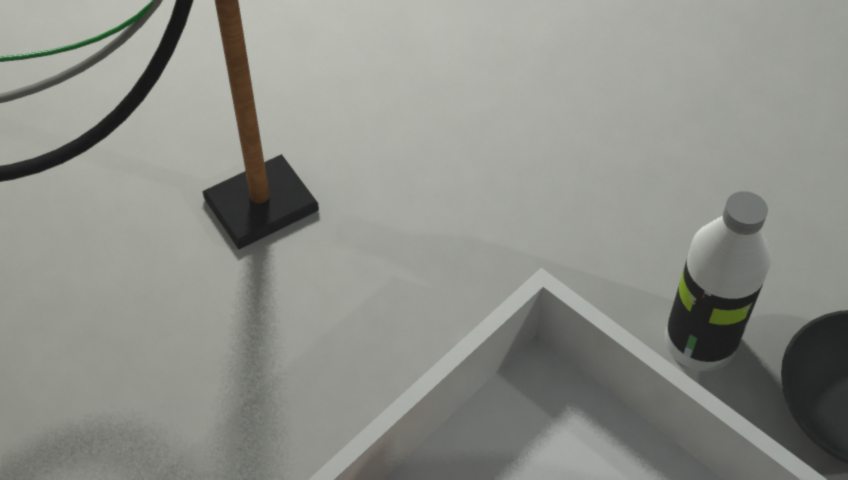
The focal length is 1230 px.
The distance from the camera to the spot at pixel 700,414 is 91.9 cm.
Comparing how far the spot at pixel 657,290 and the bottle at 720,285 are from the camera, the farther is the spot at pixel 657,290.
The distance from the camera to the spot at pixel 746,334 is 103.5 cm.
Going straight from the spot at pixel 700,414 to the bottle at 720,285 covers 9.8 cm.
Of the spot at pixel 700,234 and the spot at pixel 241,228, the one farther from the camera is the spot at pixel 241,228.
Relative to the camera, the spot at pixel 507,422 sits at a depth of 98.2 cm.
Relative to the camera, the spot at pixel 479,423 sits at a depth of 98.1 cm.
